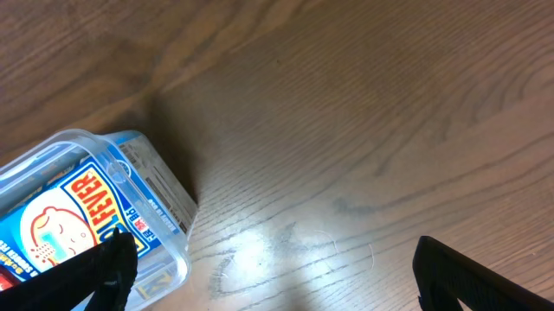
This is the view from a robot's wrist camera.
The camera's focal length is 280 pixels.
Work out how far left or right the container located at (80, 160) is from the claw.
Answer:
Looks like 16.3 centimeters left.
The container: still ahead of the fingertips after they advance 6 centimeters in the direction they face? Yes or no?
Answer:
Yes.
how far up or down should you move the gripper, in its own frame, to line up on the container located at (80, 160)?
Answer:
You'd move 2.9 centimeters down.
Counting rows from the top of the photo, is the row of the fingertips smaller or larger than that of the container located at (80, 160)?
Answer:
The row number is larger for the fingertips.
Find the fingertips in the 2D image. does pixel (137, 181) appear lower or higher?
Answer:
In the 2D image, pixel (137, 181) appears higher than the fingertips.
